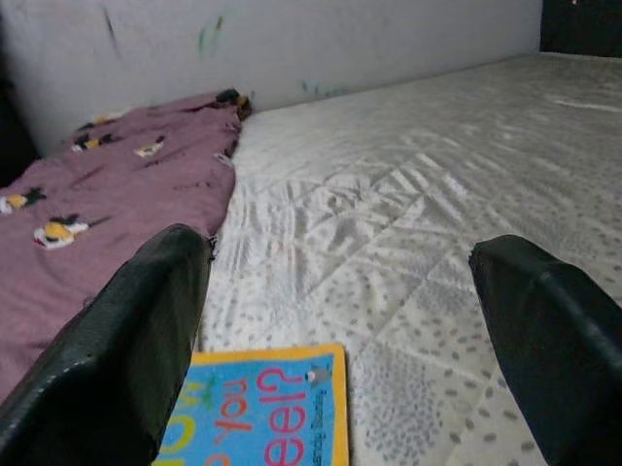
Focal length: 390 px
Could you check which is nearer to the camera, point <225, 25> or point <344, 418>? point <344, 418>
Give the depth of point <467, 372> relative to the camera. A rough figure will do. 311mm
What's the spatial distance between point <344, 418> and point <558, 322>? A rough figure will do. 255mm
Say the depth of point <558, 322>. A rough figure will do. 68mm
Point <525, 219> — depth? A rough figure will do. 485mm
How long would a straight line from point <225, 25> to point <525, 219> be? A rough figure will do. 1175mm
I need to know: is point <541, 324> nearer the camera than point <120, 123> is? yes
